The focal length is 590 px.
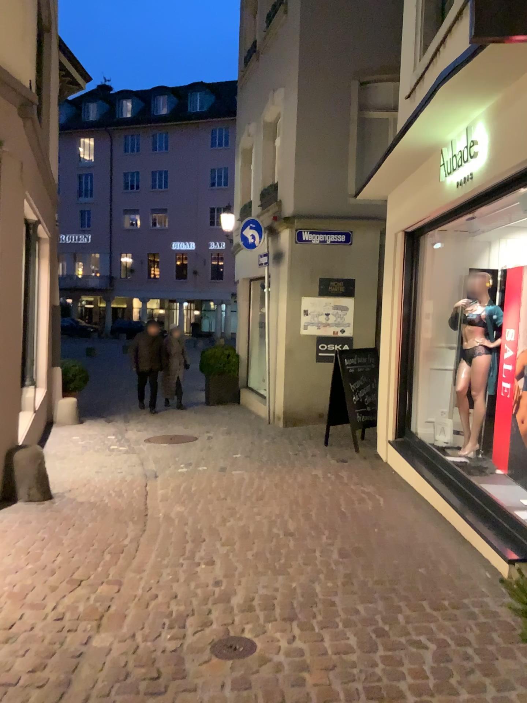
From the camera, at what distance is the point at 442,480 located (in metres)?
4.99

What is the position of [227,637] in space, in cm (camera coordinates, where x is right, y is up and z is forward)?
(-16, -134, 267)

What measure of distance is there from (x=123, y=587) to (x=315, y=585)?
105cm

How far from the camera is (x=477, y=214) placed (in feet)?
15.5

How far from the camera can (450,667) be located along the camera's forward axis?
241 centimetres

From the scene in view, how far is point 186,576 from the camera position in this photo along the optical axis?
3357 mm

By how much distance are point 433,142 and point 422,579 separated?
3.04 meters

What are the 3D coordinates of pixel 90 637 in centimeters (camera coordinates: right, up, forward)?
(-78, -133, 265)

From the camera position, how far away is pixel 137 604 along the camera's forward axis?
9.85 feet

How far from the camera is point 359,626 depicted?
2.75 m

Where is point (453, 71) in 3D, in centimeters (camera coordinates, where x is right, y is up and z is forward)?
(101, 144, 311)

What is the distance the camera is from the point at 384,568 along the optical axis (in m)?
3.46

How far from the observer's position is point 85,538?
3938 millimetres

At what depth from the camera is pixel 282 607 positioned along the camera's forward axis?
2961 mm
